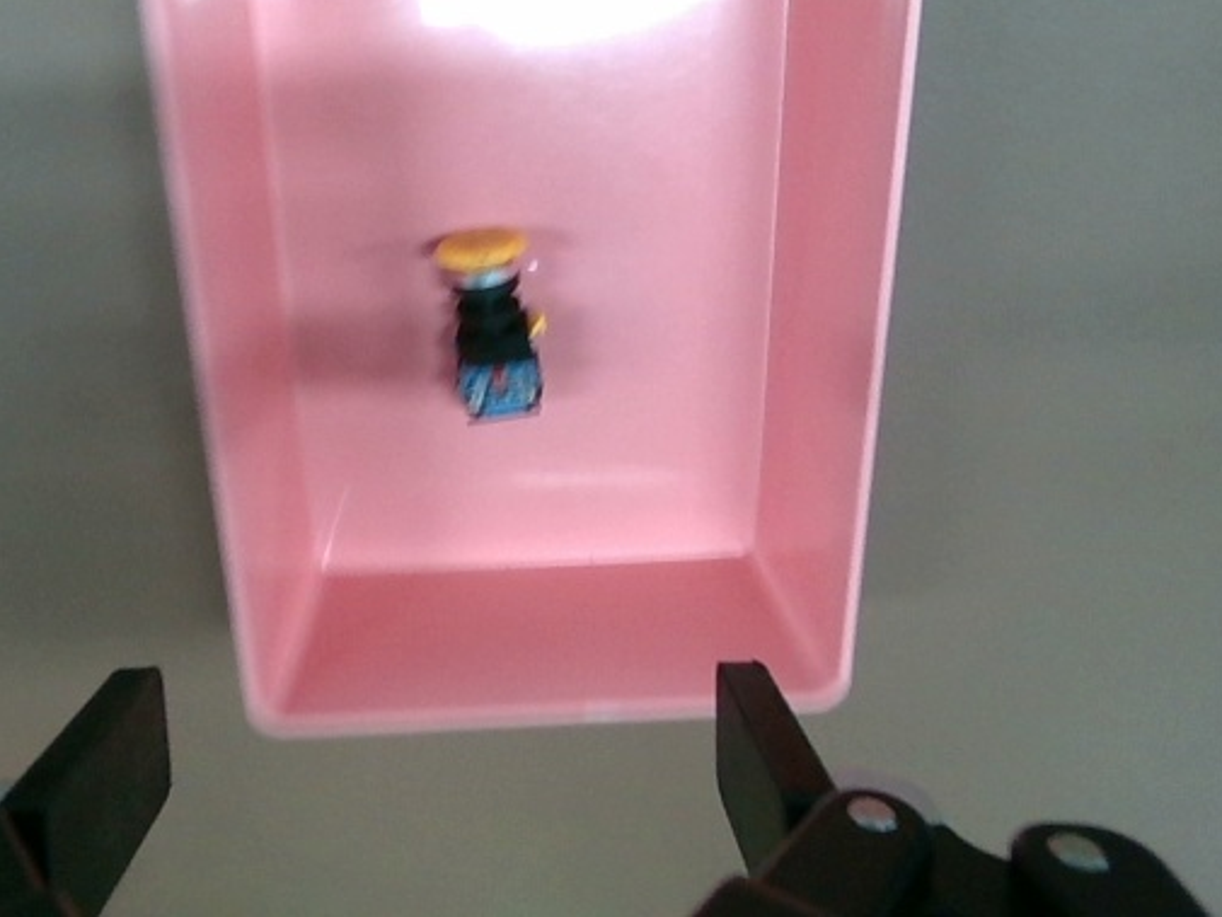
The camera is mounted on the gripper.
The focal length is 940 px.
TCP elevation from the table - 27 centimeters.
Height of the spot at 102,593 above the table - 0 centimeters.
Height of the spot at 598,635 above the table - 5 centimeters.
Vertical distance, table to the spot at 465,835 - 0 centimeters.
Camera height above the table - 40 centimeters.
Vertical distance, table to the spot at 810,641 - 7 centimeters.
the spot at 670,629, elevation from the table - 5 centimeters.
